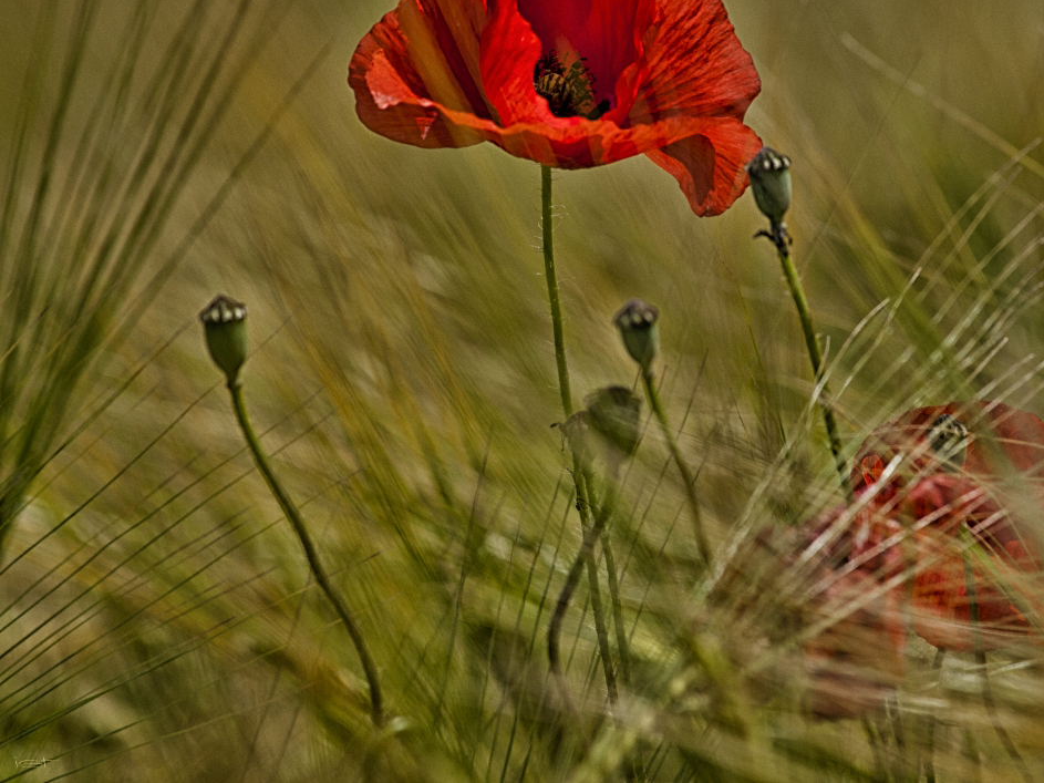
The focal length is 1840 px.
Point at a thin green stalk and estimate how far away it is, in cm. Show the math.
Pixel: (577, 460)
Edges: (540, 165), (610, 703)
Apparent span = √((610 − 540)² + (703 − 165)²) = 543 px
Real span ≈ 9.9 cm
Depth = focal length × real span / apparent span = 1840 × 9.9 / 543 = 33.5 cm
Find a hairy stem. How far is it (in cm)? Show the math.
Pixel: (310, 553)
Edges: (228, 383), (381, 725)
Apparent span = √((381 − 228)² + (725 − 383)²) = 375 px
Real span ≈ 6.5 cm
Depth = focal length × real span / apparent span = 1840 × 6.5 / 375 = 31.9 cm
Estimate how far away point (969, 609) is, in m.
0.33
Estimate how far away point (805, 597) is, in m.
0.31
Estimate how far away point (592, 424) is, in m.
0.31
